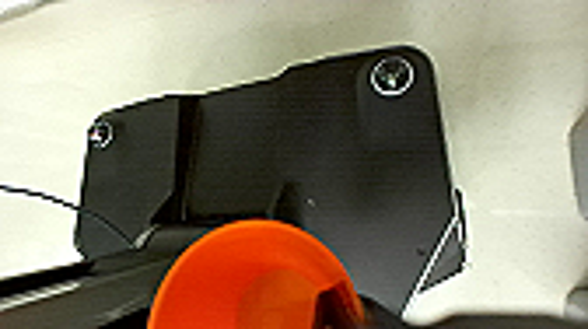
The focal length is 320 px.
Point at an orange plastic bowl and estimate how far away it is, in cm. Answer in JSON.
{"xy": [246, 278], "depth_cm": 16.5}
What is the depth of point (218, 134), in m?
0.567
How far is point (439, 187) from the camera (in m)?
0.381
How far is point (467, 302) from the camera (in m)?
0.604
